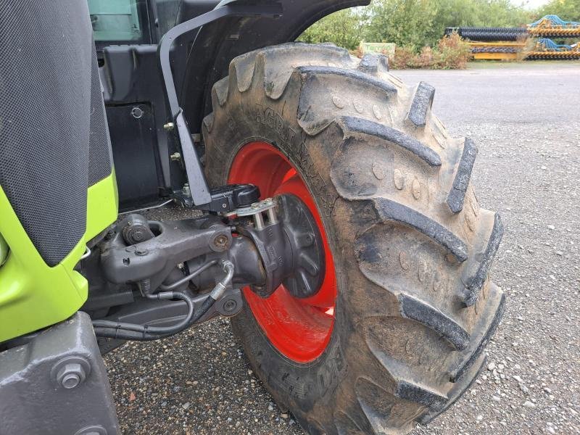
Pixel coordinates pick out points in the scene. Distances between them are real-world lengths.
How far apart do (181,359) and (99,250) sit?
953 mm

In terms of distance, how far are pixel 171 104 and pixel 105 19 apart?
119 cm

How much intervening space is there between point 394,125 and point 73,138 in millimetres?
821

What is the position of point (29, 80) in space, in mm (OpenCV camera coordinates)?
(-512, -270, 920)

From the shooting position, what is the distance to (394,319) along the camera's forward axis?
1254 millimetres

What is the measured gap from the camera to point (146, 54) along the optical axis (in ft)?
7.28

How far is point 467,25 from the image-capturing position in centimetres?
2578

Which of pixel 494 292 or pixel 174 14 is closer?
pixel 494 292

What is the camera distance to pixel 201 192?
1.56m

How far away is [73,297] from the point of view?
105 cm

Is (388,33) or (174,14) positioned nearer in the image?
(174,14)

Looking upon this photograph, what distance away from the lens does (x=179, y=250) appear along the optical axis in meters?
1.53

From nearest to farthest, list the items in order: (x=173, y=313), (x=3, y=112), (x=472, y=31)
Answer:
(x=3, y=112) < (x=173, y=313) < (x=472, y=31)

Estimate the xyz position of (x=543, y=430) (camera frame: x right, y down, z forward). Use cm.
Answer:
(101, 85, 187)

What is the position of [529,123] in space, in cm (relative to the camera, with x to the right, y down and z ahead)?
(354, -139, 693)

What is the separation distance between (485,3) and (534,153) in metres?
26.1

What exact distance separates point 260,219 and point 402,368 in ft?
2.32

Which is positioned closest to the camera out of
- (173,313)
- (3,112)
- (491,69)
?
(3,112)

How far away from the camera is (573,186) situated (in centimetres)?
441

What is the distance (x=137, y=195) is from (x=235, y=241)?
113 cm

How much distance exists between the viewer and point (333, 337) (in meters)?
1.50

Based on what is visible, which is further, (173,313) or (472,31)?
(472,31)

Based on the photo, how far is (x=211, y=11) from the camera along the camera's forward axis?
148cm
